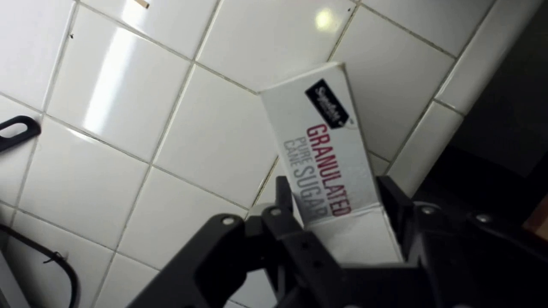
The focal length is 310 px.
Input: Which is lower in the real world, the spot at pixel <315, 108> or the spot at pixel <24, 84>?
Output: The spot at pixel <24, 84>
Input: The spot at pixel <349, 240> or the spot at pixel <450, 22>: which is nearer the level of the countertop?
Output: The spot at pixel <450, 22>
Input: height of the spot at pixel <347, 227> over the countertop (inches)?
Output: 6.5 inches
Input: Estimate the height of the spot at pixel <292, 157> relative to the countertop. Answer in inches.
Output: 6.4 inches
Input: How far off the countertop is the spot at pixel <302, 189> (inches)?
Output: 6.4 inches
